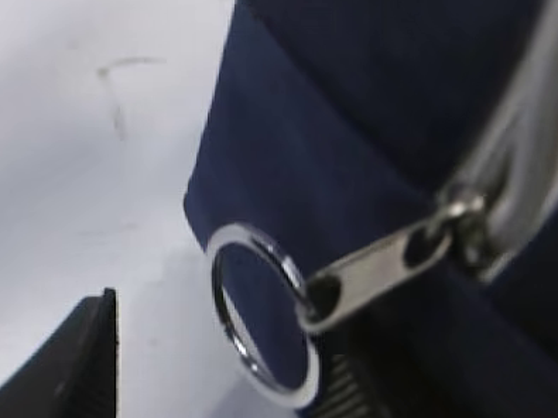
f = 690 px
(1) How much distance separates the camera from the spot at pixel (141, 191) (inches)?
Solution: Depth: 7.4 in.
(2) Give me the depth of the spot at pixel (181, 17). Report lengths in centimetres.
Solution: The depth is 22.5 cm.
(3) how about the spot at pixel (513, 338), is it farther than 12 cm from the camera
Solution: no
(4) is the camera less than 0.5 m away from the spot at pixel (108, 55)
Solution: yes
